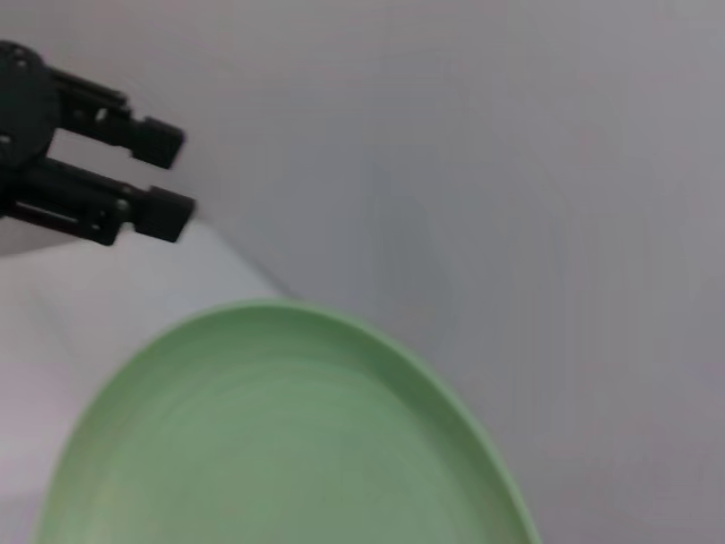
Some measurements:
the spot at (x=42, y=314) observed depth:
67 cm
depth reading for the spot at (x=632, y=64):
37 cm
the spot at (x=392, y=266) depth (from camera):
58 cm
